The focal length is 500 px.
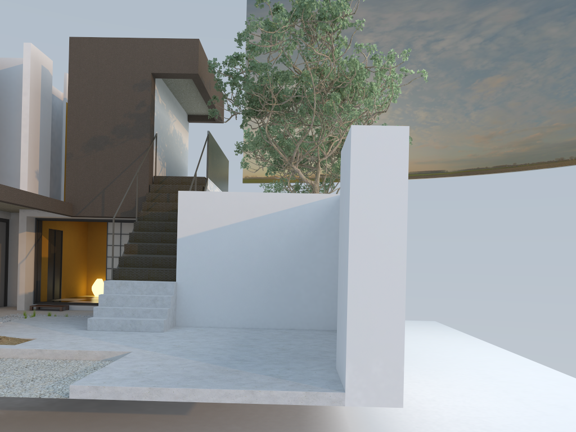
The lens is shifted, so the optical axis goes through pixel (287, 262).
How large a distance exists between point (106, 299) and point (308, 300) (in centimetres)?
324

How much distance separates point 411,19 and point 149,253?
1734 centimetres

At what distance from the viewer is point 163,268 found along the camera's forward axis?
28.4 feet

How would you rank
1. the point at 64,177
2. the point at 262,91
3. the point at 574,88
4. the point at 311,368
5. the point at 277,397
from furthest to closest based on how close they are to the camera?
the point at 574,88 > the point at 64,177 > the point at 262,91 > the point at 311,368 > the point at 277,397

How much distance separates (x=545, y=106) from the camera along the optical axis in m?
17.9

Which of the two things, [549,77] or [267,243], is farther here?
[549,77]

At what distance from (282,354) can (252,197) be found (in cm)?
322

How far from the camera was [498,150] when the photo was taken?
19.0m

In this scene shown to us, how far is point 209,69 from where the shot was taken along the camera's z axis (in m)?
9.74

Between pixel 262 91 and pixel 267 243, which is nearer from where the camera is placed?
pixel 267 243

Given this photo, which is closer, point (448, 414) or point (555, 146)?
point (448, 414)

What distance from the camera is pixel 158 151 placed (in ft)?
36.4

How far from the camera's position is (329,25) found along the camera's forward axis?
763 cm

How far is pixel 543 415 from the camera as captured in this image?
6.20 m

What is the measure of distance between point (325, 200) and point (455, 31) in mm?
15664

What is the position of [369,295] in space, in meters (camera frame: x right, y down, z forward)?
(0.68, 0.27, 4.16)

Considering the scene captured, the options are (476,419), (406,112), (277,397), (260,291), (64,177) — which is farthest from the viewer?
(406,112)

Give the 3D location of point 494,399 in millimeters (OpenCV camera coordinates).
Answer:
(2888, 1907, 6957)

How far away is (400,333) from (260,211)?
178 inches

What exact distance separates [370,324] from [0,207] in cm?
932

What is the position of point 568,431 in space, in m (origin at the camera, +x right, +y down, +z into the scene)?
(3.19, 1.91, 5.64)

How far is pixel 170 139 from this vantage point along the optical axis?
39.5 feet

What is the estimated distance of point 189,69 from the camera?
10.4m
